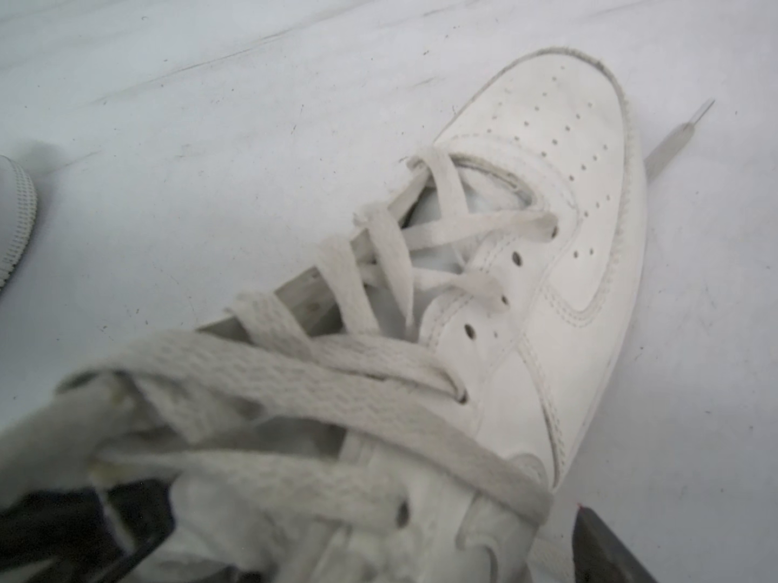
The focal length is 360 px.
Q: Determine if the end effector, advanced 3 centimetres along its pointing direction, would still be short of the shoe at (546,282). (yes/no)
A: Yes.
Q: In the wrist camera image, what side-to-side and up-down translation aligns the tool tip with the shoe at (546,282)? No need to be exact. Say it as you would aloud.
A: Right by three centimetres, up by five centimetres.
